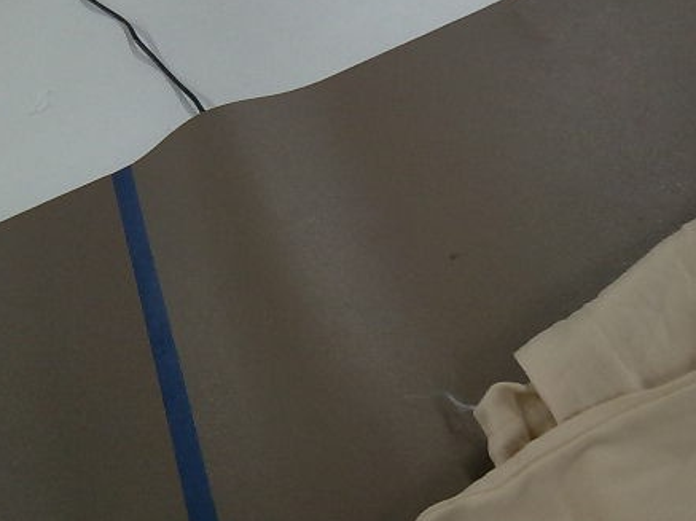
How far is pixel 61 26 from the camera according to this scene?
59.4 centimetres

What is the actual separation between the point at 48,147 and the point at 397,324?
1.160 ft

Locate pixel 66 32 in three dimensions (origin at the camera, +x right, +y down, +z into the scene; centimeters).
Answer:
(-22.2, -18.0, 58.8)

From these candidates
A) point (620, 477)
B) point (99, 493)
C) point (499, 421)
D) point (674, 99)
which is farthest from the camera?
point (674, 99)

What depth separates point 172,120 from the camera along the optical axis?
51.4cm

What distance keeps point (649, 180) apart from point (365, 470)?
6.12 inches

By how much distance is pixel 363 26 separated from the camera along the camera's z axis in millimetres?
514

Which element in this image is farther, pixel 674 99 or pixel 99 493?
pixel 674 99

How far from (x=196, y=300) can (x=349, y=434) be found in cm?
8.9

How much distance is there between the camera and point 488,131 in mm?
315

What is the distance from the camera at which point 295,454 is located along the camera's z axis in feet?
0.872

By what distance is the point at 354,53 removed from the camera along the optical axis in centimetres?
50.3

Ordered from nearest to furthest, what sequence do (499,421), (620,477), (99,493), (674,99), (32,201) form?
(620,477)
(499,421)
(99,493)
(674,99)
(32,201)

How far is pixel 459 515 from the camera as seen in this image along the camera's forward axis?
0.234 m

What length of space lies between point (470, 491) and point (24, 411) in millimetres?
181

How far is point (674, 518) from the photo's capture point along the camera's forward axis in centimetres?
22.1

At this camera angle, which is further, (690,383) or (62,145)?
(62,145)

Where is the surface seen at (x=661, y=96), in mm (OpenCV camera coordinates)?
(130, -68, 303)

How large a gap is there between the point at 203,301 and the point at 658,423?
178mm

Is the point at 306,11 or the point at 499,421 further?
the point at 306,11

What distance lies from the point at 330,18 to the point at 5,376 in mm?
334

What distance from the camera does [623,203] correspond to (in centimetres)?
28.5

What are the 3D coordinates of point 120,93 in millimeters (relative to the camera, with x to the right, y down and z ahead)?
(-165, -121, 539)
